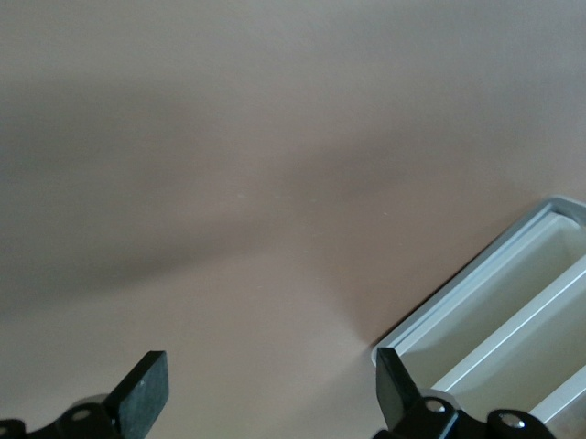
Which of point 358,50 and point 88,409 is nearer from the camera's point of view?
point 88,409

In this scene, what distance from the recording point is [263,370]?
1.280 ft

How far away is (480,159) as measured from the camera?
1.136ft

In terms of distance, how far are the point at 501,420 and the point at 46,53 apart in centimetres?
27.9

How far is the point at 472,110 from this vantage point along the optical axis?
0.318 metres

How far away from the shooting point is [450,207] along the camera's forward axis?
1.189ft

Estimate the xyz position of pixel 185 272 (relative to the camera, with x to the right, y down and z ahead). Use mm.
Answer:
(-95, 42, 304)

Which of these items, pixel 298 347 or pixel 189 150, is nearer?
pixel 189 150

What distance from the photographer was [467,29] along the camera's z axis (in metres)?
0.282

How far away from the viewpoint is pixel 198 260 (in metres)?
0.303

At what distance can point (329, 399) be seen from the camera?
450mm

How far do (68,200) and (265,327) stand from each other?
0.211m

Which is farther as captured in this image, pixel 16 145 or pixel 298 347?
pixel 298 347

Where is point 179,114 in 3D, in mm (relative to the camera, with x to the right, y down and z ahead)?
(-81, -76, 246)

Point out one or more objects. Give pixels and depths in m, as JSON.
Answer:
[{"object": "drawers", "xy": [512, 339], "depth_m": 0.344}]

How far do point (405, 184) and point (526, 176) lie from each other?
15.1cm

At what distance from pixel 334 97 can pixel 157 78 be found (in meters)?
0.129

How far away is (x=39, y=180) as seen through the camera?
238 mm
